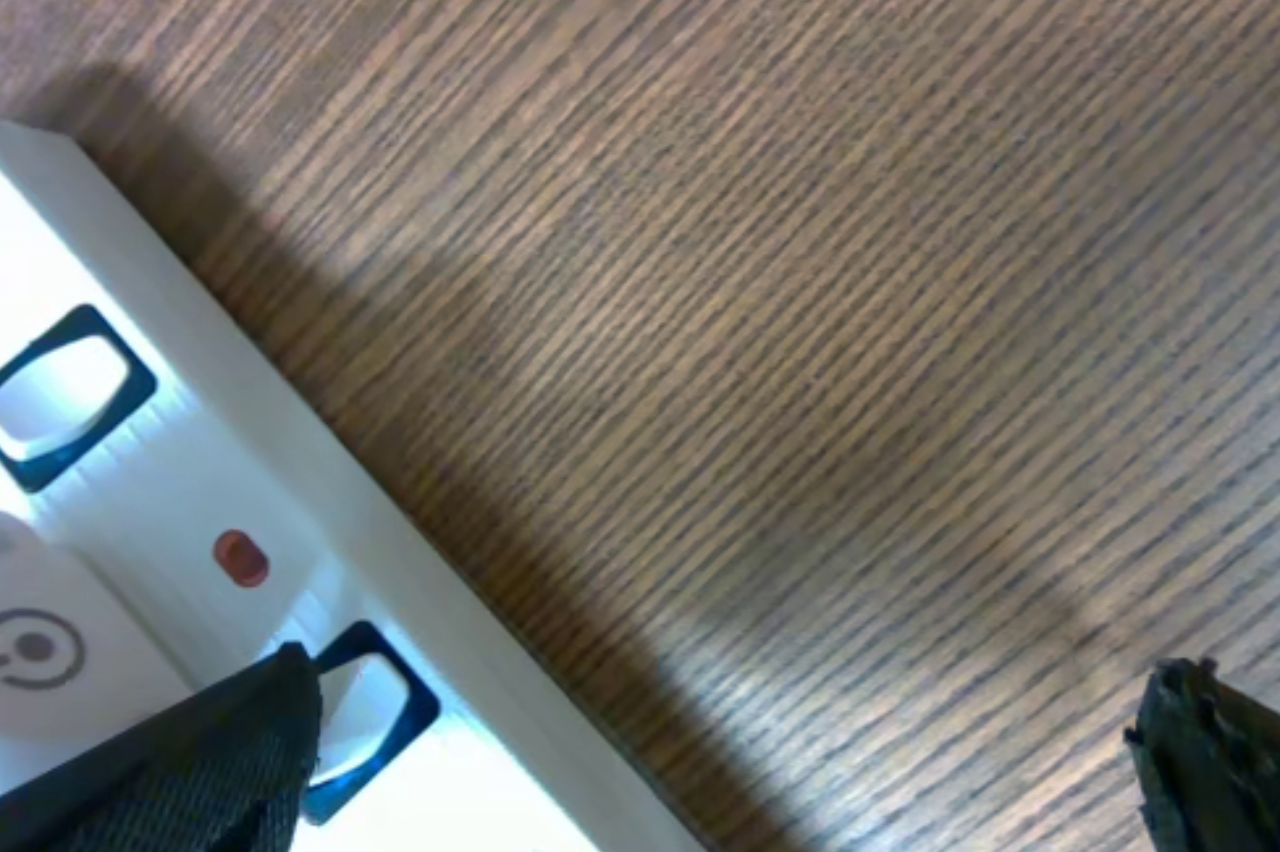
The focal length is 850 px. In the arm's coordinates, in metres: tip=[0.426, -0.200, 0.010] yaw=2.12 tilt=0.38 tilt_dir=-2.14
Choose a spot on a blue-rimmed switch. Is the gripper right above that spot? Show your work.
Blue-rimmed switch: pixel (376, 701)
Spot straight below the gripper: (755, 630)
Offset right in the picture ≈ -0.044 m
Offset up in the picture ≈ -0.005 m
Picture right, in the arm's axes = (cos(yaw), sin(yaw)) = (cos(2.12), sin(2.12)) = (-0.522, 0.853)
Picture up, in the arm's axes = (-sin(yaw), cos(yaw)) = (-0.853, -0.522)
Move = offset right * picture right + offset up * picture up = -0.044 * (-0.522, 0.853) + (-0.005) * (-0.853, -0.522) = (0.027, -0.035) m
Target = tip + move = (0.426, -0.200) + (0.027, -0.035) = (0.453, -0.235) m
Length of the move = sqrt(0.027^2 + (-0.035)^2) = 0.044 m
Lined up (within 0.02 m)? 0.044 >= 0.02, so no
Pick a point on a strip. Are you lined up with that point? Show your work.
Strip: pixel (111, 549)
Spot straight below the gripper: (755, 630)
Offset right in the picture ≈ -0.077 m
Offset up in the picture ≈ 0.013 m
Picture right, in the arm's axes = (cos(yaw), sin(yaw)) = (cos(2.12), sin(2.12)) = (-0.522, 0.853)
Picture up, in the arm's axes = (-sin(yaw), cos(yaw)) = (-0.853, -0.522)
Move = offset right * picture right + offset up * picture up = -0.077 * (-0.522, 0.853) + 0.013 * (-0.853, -0.522) = (0.029, -0.072) m
Target = tip + move = (0.426, -0.200) + (0.029, -0.072) = (0.455, -0.272) m
Length of the move = sqrt(0.029^2 + (-0.072)^2) = 0.078 m
Lined up (within 0.02 m)? 0.078 >= 0.02, so no
